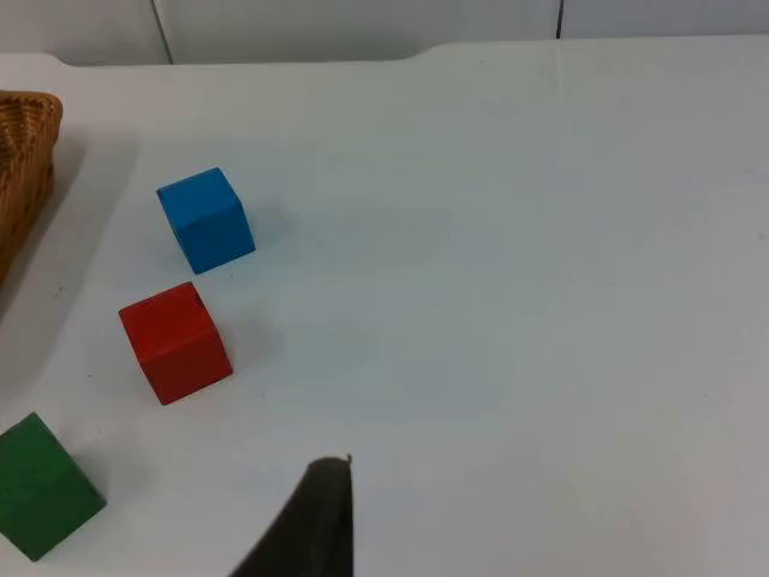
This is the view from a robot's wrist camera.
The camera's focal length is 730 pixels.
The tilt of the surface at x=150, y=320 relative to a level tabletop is 1°.
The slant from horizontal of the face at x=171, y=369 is 90°.
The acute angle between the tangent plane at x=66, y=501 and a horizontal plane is 89°.
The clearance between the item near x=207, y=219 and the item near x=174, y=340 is 6 cm.
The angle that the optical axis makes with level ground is 48°.
